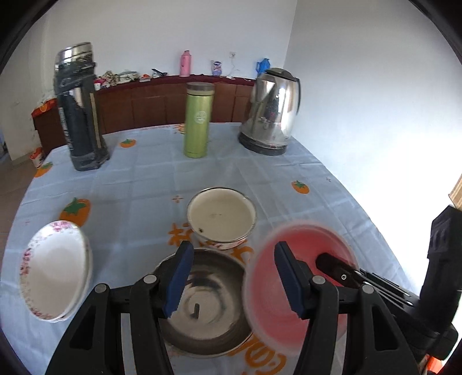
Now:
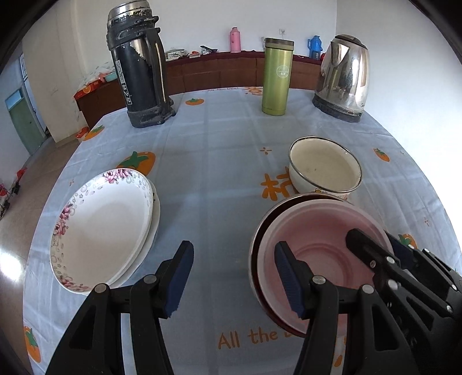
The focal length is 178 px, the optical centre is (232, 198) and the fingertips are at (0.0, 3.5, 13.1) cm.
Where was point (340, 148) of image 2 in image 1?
[239, 195]
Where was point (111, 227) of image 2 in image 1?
[61, 269]
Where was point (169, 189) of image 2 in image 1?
[100, 237]
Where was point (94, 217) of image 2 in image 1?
[48, 259]
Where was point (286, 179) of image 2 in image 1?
[190, 228]
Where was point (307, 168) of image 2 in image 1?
[212, 214]
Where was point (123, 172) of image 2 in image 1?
[65, 224]
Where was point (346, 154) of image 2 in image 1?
[245, 200]
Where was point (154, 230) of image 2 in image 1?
[89, 274]
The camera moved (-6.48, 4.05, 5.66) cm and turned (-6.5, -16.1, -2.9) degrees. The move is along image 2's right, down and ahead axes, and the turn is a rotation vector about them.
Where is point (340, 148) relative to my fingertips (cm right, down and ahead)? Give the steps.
Match in image 1: (239, 195)
Lens distortion: too large to triangulate
Estimated depth ≈ 22.3 cm
Right of the camera ≈ 16.1 cm
Down from the camera ≈ -7.5 cm
From the fingertips = (right, down, depth) - fingertips = (16.1, -7.5, 22.3) - (0.0, 3.5, 13.1) = (16.1, -11.0, 9.2) cm
Between the fingers? no
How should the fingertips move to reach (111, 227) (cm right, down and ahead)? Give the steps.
Match in image 1: (61, 269)
Lens distortion: too large to triangulate
Estimated depth ≈ 20.1 cm
Right of the camera ≈ -16.7 cm
Down from the camera ≈ 4.0 cm
From the fingertips = (right, down, depth) - fingertips = (-16.7, 4.0, 20.1) - (0.0, 3.5, 13.1) = (-16.7, 0.5, 7.0) cm
Between the fingers? no
